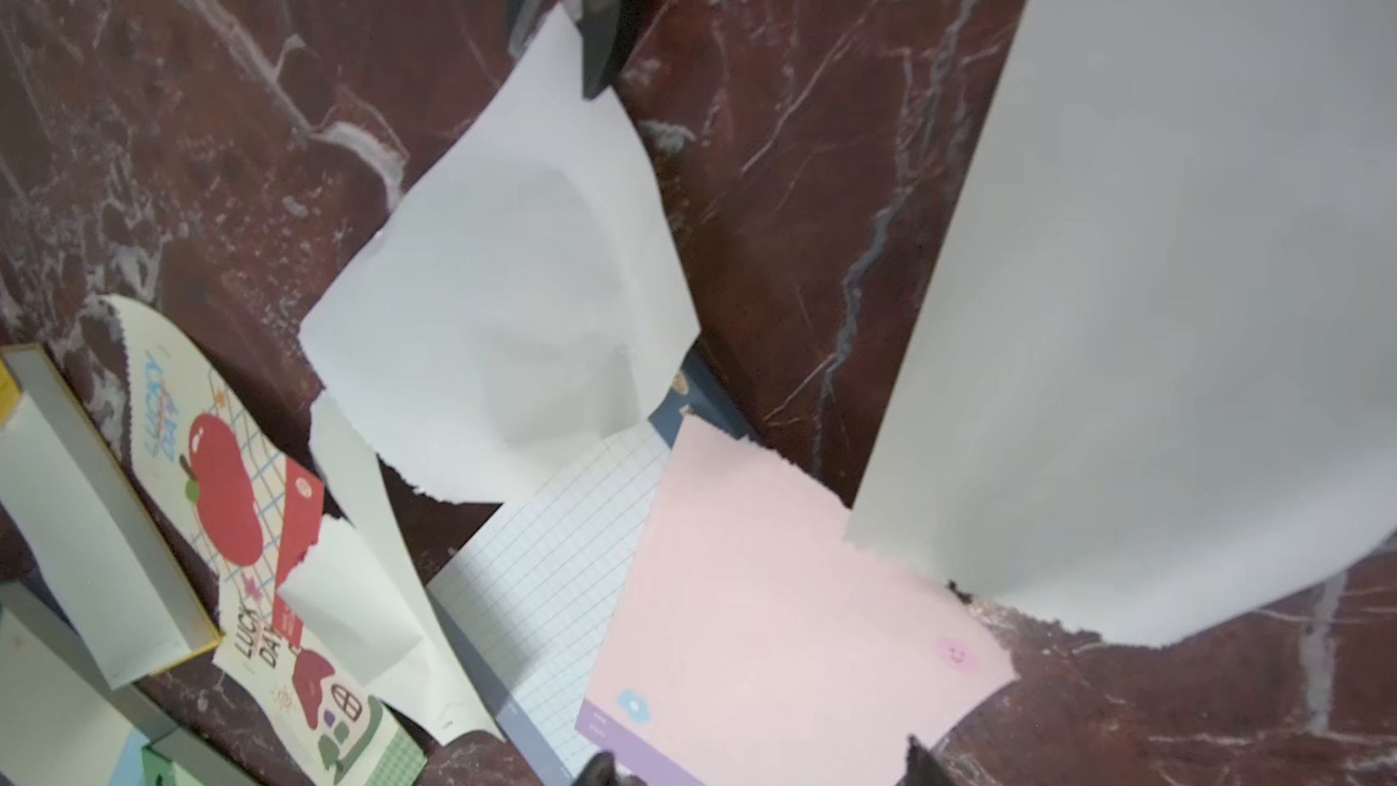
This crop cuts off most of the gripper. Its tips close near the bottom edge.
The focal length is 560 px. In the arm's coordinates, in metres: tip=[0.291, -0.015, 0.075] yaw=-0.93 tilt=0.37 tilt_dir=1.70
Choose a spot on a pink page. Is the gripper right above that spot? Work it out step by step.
Pink page: at (784, 652)
Going straight down, the gripper lands at: (825, 613)
Offset right in the picture ≈ -0.012 m
Offset up in the picture ≈ -0.014 m
Picture right, in the arm's axes = (cos(yaw), sin(yaw)) = (cos(-0.93), sin(-0.93)) = (0.598, -0.802)
Picture up, in the arm's axes = (-sin(yaw), cos(yaw)) = (0.802, 0.598)
Move = offset right · picture right + offset up · picture up = -0.012 · (0.598, -0.802) + (-0.014) · (0.802, 0.598) = (-0.018, 0.001) m
Target = tip + move = (0.291, -0.015) + (-0.018, 0.001) = (0.273, -0.014) m
Distance to move = √((-0.018)² + 0.001²) = 0.018 m
Lined up (within 0.02 m)? 0.018 < 0.02, so yes
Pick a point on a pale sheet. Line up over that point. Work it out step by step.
Pale sheet: at (498, 335)
Going straight down, the gripper lands at: (825, 613)
Offset right in the picture ≈ -0.089 m
Offset up in the picture ≈ 0.064 m
Picture right, in the arm's axes = (cos(yaw), sin(yaw)) = (cos(-0.93), sin(-0.93)) = (0.598, -0.802)
Picture up, in the arm's axes = (-sin(yaw), cos(yaw)) = (0.802, 0.598)
Move = offset right · picture right + offset up · picture up = -0.089 · (0.598, -0.802) + 0.064 · (0.802, 0.598) = (-0.002, 0.110) m
Target = tip + move = (0.291, -0.015) + (-0.002, 0.110) = (0.289, 0.095) m
Distance to move = √((-0.002)² + 0.110²) = 0.110 m
Lined up before moving (within 0.02 m)? 0.110 ≥ 0.02, so no
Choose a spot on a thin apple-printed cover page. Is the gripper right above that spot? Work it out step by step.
Thin apple-printed cover page: at (238, 497)
Going straight down, the gripper lands at: (825, 613)
Offset right in the picture ≈ -0.238 m
Offset up in the picture ≈ -0.001 m
Picture right, in the arm's axes = (cos(yaw), sin(yaw)) = (cos(-0.93), sin(-0.93)) = (0.598, -0.802)
Picture up, in the arm's axes = (-sin(yaw), cos(yaw)) = (0.802, 0.598)
Move = offset right · picture right + offset up · picture up = -0.238 · (0.598, -0.802) + (-0.001) · (0.802, 0.598) = (-0.143, 0.190) m
Target = tip + move = (0.291, -0.015) + (-0.143, 0.190) = (0.148, 0.175) m
Distance to move = √((-0.143)² + 0.190²) = 0.238 m
Lined up (within 0.02 m)? 0.238 ≥ 0.02, so no
